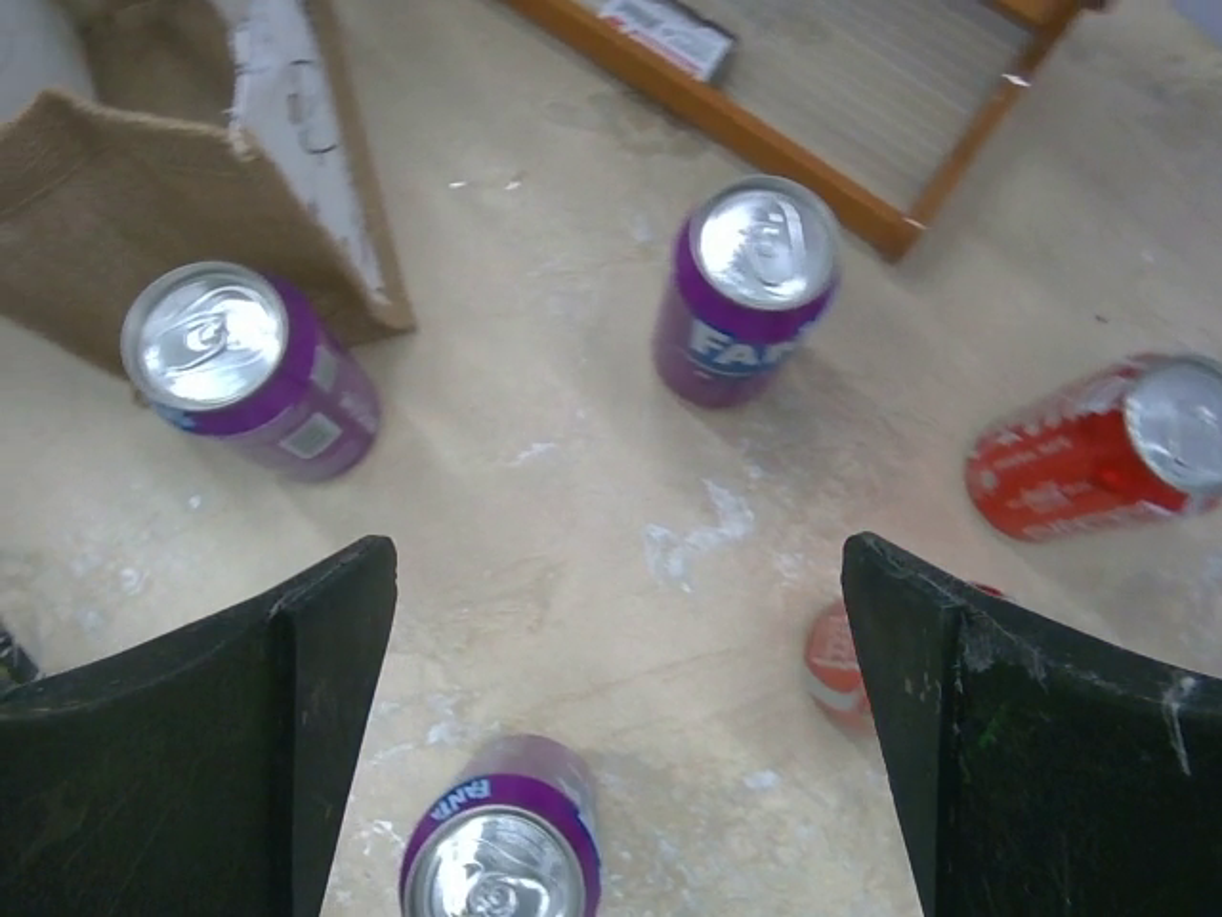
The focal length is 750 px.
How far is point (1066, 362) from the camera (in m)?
0.397
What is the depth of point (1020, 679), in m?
0.083
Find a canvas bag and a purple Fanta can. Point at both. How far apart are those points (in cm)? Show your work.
Canvas bag: at (149, 180), depth ~ 26.3 cm
Purple Fanta can: at (757, 272), depth ~ 27.2 cm
Offset across the image ~ 21.9 cm
Depth offset = 27.2 - 26.3 = 0.9 cm
Distance = sqrt(offset across the image**2 + depth offset**2) = sqrt(21.9**2 + 0.9**2) = 21.9 cm
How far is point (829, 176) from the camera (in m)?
0.378
